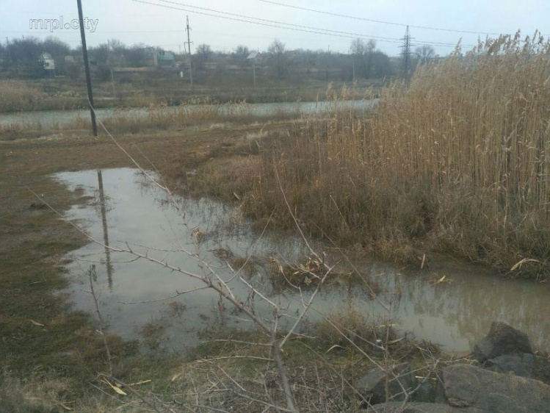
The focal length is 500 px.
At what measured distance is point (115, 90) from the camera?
33804 mm

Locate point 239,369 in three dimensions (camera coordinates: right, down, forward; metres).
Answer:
(-0.23, 1.06, 3.29)

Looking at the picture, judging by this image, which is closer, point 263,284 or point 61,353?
point 61,353

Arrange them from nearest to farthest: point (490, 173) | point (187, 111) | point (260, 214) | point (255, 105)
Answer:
1. point (490, 173)
2. point (260, 214)
3. point (187, 111)
4. point (255, 105)

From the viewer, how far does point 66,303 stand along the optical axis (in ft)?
14.8

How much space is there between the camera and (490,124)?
580 centimetres

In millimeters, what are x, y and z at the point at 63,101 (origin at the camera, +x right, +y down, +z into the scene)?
(-12069, -5972, 28725)

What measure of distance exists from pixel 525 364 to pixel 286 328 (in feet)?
5.59

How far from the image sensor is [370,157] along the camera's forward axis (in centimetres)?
717

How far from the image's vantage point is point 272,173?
766cm

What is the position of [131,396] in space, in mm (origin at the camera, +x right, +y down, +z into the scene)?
(-885, 1168, 3097)

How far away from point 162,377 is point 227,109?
64.0ft

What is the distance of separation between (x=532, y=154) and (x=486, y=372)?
347 cm

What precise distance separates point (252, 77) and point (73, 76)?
13.8 m

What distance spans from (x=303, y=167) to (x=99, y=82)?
31.9 metres

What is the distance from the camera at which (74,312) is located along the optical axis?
4.34 meters

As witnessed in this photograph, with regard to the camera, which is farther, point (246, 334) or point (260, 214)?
point (260, 214)

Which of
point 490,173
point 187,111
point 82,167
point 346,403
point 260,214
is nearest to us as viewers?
point 346,403

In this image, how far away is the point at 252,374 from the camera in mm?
3285

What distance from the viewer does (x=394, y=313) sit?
4294 mm

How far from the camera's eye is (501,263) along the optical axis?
5013 mm

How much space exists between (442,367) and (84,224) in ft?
17.3

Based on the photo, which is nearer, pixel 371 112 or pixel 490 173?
pixel 490 173
